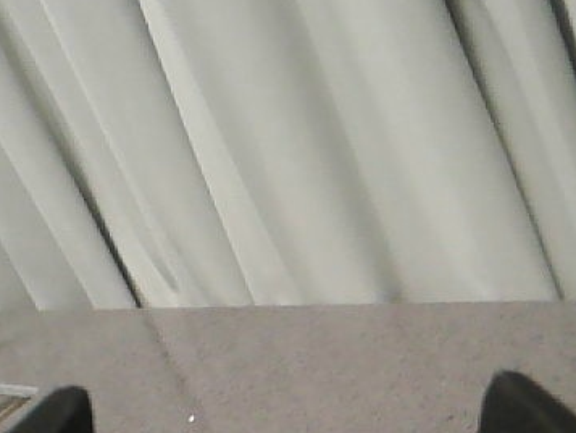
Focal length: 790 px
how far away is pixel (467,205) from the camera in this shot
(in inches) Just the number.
26.7

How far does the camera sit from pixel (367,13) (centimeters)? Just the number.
65.0

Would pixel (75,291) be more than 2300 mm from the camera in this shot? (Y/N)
N

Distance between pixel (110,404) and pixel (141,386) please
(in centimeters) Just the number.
3.6

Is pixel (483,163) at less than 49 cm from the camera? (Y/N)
N

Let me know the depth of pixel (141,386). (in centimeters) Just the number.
83.5

